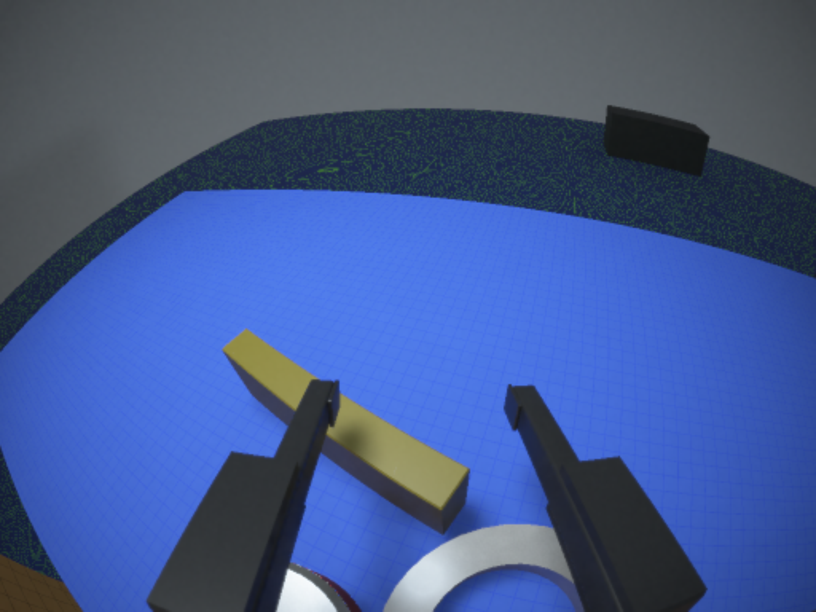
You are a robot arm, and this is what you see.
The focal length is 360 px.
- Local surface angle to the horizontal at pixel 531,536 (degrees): 0
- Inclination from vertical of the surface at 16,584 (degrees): 0
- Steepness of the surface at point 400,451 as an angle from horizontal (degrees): 0
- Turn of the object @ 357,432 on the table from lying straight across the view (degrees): 36
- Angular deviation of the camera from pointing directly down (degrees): 49
